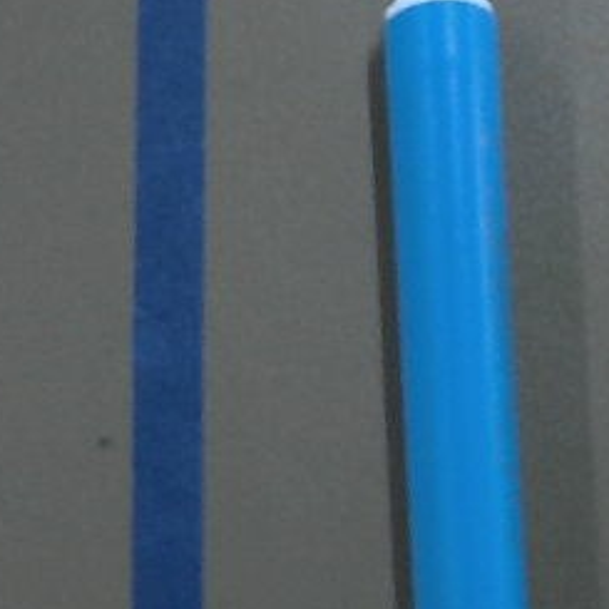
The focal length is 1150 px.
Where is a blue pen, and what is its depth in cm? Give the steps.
Pixel: (441, 38)
Opposite edges: (406, 458), (515, 452)
Size in the image = √((515 − 406)² + (458 − 452)²) = 109 px
Physical size ≈ 1.5 cm
Distance from the camera = focal length × physical size / size in the image = 1150 × 1.5 / 109 = 15.8 cm
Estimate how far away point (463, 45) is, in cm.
15.4
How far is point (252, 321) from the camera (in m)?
0.17
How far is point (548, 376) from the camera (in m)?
0.16
